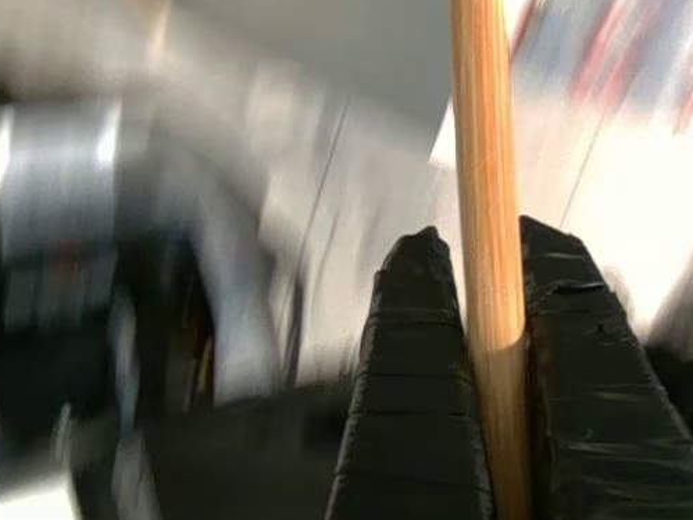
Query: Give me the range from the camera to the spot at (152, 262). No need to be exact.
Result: 88 cm
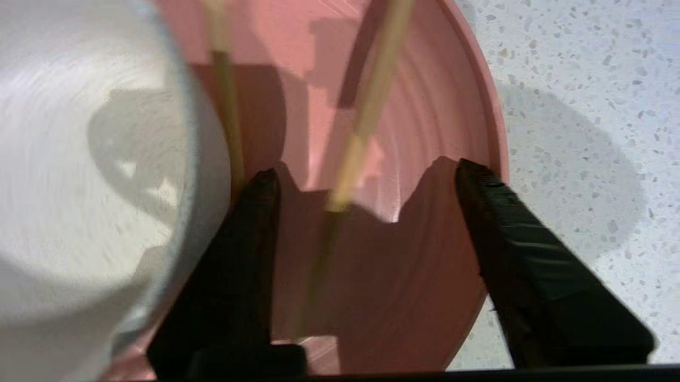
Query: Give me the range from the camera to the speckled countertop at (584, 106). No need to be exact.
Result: 14 cm
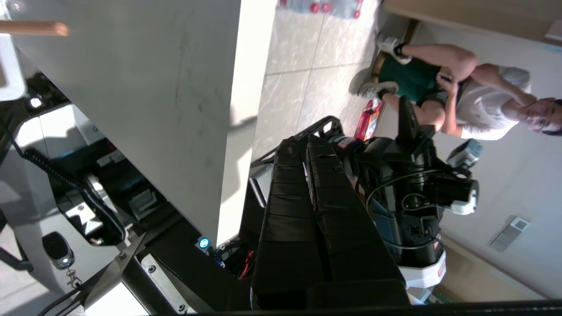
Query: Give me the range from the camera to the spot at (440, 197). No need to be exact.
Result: 48 cm
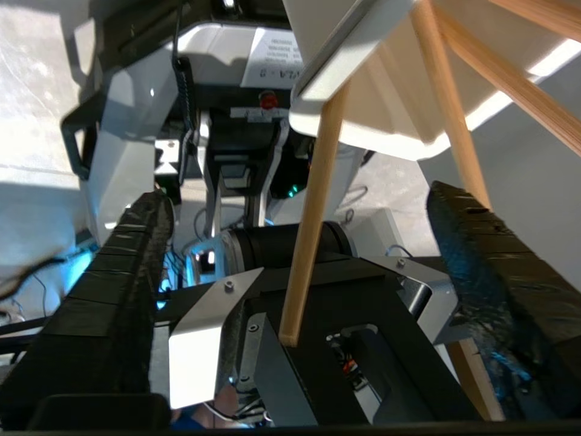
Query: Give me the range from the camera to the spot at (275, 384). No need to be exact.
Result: 40 cm
